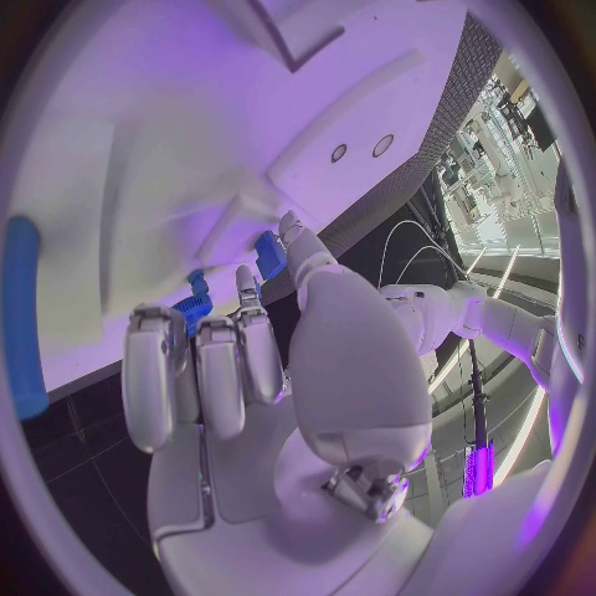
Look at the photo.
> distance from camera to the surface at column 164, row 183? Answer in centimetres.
5.0 cm
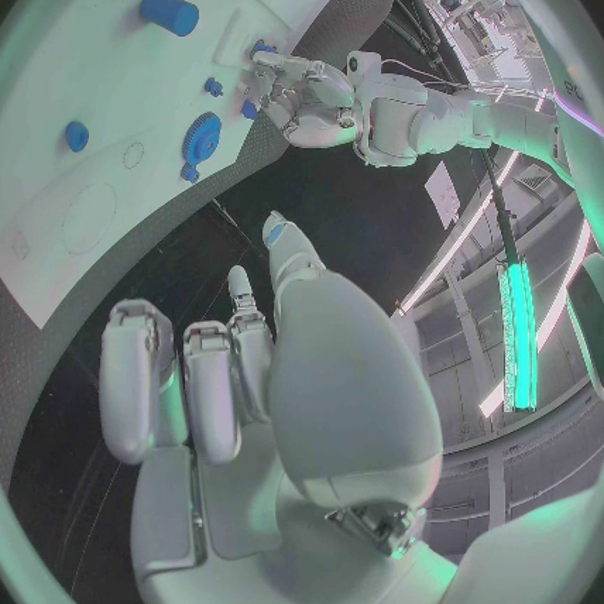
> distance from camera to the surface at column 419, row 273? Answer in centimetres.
108.7 cm
